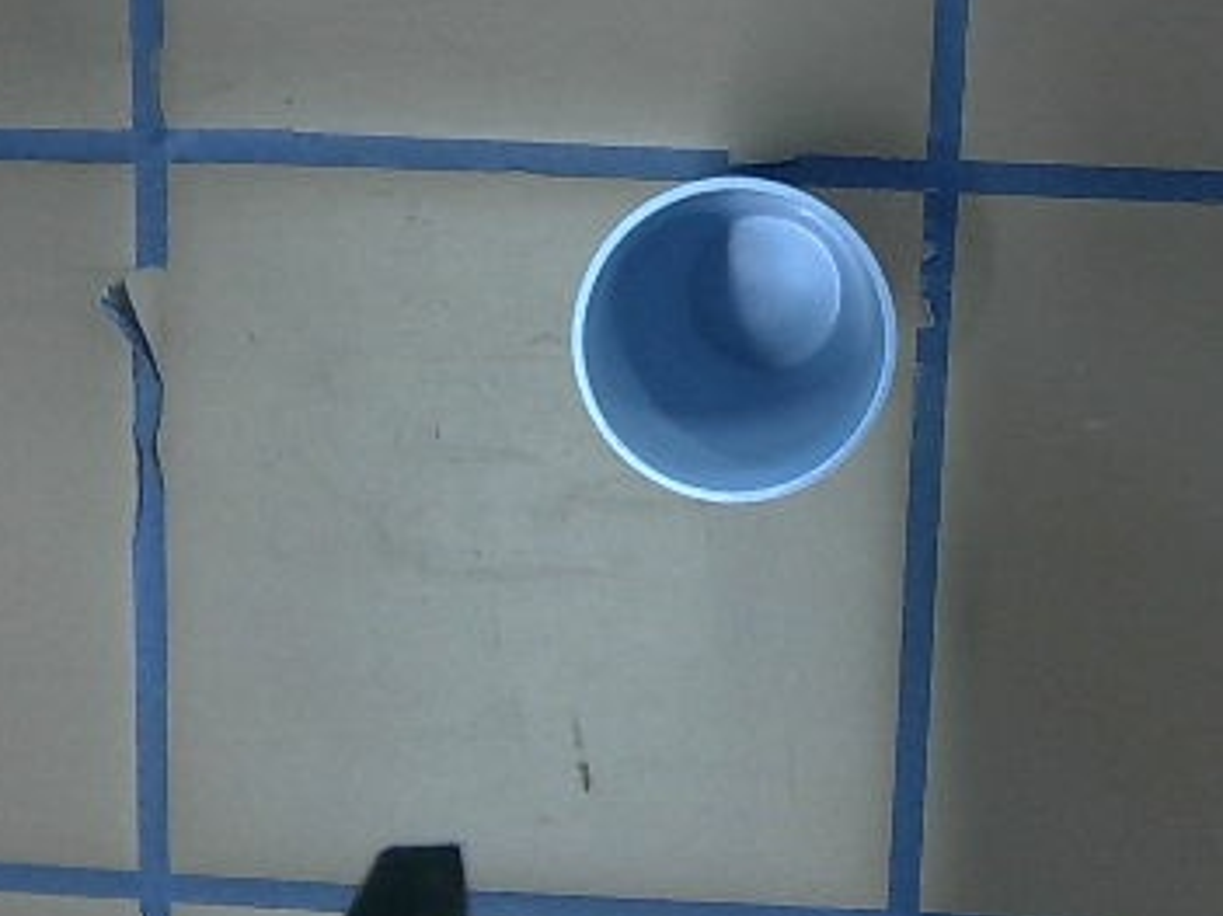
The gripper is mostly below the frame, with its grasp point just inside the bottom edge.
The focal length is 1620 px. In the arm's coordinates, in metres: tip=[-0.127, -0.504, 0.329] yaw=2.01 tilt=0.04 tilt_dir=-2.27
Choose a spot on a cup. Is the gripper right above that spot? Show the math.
Cup: at (736, 315)
Where the gripper would land: (891, 412)
Gap right in the picture ≈ -0.046 m
Gap up in the picture ≈ 0.031 m
Picture right, in the arm's axes = (cos(yaw), sin(yaw)) = (cos(2.01), sin(2.01)) = (-0.425, 0.905)
Picture up, in the arm's axes = (-sin(yaw), cos(yaw)) = (-0.905, -0.425)
Move = gap right × picture right + gap up × picture up = -0.046 × (-0.425, 0.905) + 0.031 × (-0.905, -0.425) = (-0.009, -0.055) m
Target = tip + move = (-0.127, -0.504) + (-0.009, -0.055) = (-0.136, -0.559) m
Length of the move = √((-0.009)² + (-0.055)²) = 0.056 m
Lined up (within 0.02 m)? 0.056 ≥ 0.02, so no
